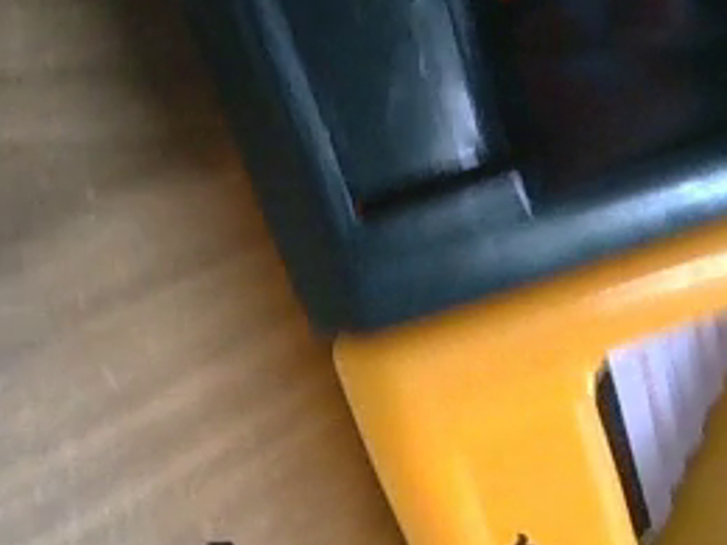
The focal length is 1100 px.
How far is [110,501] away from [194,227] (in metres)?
0.037

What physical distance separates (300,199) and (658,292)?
41mm

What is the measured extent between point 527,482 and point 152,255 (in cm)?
5.5

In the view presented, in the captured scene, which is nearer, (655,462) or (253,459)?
(253,459)

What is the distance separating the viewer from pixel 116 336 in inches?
5.36

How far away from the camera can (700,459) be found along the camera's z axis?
242 millimetres

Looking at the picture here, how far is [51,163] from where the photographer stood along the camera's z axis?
127 millimetres

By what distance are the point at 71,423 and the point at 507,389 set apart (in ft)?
0.170

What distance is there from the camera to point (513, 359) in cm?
12.5

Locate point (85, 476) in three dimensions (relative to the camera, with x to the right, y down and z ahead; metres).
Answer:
(-0.034, 0.025, 0.133)

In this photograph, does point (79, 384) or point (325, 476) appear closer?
point (79, 384)

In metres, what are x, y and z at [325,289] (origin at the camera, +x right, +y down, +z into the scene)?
(-0.004, 0.002, 0.122)

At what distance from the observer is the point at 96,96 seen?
0.132 metres

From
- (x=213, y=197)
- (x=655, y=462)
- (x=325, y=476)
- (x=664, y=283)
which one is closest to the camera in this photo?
(x=664, y=283)

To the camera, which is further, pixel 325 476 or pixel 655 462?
pixel 655 462

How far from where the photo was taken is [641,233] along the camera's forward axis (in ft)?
0.396

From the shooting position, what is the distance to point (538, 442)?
0.438 ft

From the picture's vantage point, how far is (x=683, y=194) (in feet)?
0.392

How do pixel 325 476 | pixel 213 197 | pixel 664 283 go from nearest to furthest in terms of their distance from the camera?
pixel 664 283 < pixel 213 197 < pixel 325 476

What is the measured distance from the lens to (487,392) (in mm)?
129

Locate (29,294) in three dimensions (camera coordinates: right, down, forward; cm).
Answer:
(-3.8, 0.3, 12.6)
